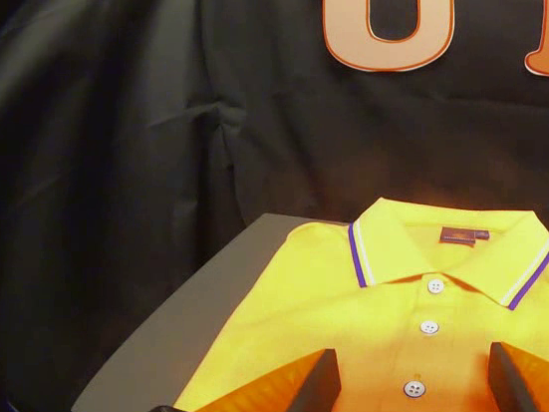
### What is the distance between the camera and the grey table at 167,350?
253 mm

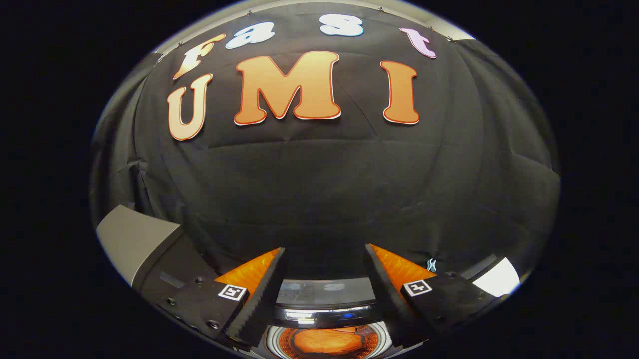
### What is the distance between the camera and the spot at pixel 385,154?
546 mm

